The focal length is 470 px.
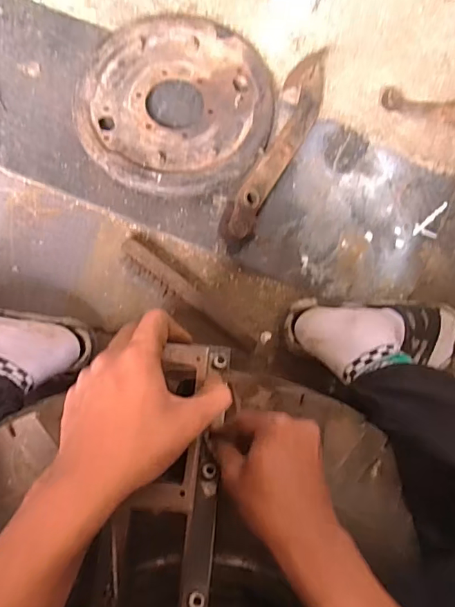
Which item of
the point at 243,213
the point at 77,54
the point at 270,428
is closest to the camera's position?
the point at 270,428

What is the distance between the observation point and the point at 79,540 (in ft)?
0.906

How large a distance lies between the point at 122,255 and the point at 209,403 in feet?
1.280

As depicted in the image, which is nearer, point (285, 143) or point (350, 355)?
point (350, 355)

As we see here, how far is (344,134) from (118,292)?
425mm

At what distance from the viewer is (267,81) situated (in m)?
0.712

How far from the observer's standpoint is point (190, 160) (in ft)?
2.246

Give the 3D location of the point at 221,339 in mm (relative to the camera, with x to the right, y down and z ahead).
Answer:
(-8, 51, 668)

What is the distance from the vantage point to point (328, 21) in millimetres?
746

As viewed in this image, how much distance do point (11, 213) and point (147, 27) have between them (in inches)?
13.57

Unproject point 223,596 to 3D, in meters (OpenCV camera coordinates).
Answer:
(-0.004, 0.317, 0.506)

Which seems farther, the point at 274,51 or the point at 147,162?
the point at 274,51

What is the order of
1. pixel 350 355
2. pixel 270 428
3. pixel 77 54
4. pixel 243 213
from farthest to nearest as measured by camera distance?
pixel 77 54, pixel 243 213, pixel 350 355, pixel 270 428

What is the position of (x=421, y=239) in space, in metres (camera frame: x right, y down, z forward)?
(0.296, -0.097, 0.713)

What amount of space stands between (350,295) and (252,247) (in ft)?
0.532

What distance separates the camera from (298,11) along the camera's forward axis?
2.403 ft

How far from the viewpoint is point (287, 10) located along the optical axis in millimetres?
735

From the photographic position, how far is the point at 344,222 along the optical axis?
0.712 metres

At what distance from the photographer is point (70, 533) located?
273 mm

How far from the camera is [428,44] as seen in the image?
76.7 centimetres

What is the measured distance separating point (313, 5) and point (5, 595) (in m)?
0.820

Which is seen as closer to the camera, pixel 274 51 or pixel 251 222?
pixel 251 222

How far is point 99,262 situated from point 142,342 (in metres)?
0.378
